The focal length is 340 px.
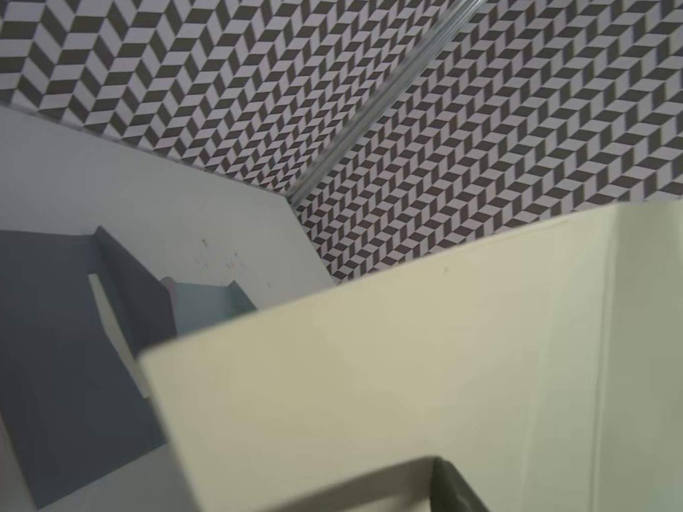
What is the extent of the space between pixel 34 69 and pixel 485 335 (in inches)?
21.37

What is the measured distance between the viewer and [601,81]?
61.2 centimetres

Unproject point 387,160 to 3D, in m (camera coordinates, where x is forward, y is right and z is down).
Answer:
(0.782, 0.104, -0.198)

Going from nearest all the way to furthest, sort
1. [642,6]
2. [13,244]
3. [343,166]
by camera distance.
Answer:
[13,244] < [642,6] < [343,166]

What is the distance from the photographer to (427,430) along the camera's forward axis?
0.279 feet

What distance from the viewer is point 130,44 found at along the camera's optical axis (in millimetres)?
432

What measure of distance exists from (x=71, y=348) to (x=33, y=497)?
0.359 ft

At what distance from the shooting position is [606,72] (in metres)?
0.609

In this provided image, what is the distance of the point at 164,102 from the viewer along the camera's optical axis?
0.510 metres

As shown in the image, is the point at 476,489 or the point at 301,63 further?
the point at 301,63

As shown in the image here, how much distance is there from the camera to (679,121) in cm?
56.3

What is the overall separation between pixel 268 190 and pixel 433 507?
2.568 feet

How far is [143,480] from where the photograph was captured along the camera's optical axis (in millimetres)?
261

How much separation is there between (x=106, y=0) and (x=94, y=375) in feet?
1.271

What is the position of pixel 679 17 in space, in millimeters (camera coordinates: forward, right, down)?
(573, 518, -347)

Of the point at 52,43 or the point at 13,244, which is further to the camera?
the point at 52,43

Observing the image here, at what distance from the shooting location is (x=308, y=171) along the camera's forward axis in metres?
0.845

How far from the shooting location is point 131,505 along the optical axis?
0.245 meters

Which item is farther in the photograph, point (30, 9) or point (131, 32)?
point (131, 32)

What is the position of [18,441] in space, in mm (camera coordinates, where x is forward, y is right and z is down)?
(221, -230, 124)

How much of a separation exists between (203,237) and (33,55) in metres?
0.269

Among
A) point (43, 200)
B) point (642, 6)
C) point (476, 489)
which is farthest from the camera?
point (642, 6)

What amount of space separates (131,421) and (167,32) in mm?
443
